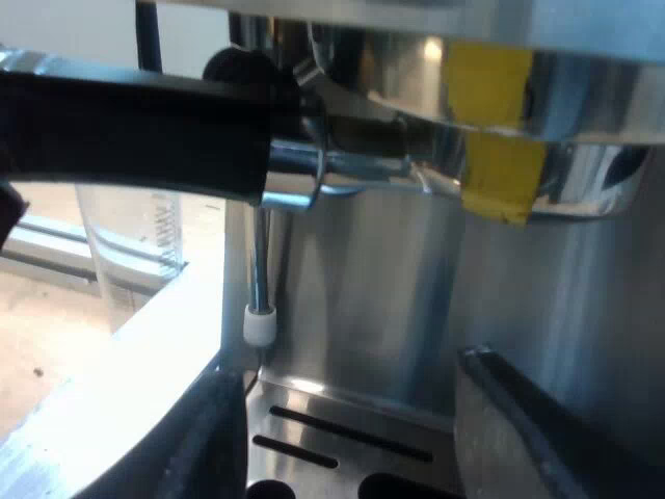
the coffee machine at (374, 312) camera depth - 0.242 metres
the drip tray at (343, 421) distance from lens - 0.253 metres
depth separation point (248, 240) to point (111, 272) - 0.095 metres
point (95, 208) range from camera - 0.308 metres
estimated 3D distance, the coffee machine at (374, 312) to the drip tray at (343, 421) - 0.047 metres
